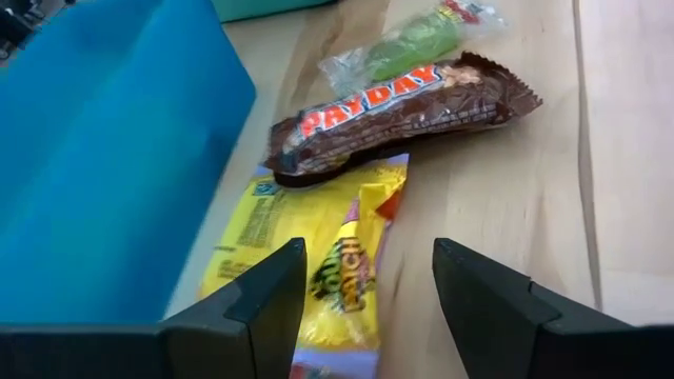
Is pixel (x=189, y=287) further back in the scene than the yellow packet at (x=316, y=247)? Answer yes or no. Yes.
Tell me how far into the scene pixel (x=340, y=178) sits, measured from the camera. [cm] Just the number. 12.9
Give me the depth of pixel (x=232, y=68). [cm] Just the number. 17.5
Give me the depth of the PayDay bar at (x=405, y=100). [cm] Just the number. 12.0
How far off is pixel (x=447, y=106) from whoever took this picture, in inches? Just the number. 4.5
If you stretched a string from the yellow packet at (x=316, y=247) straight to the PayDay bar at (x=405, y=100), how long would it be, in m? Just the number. 0.060
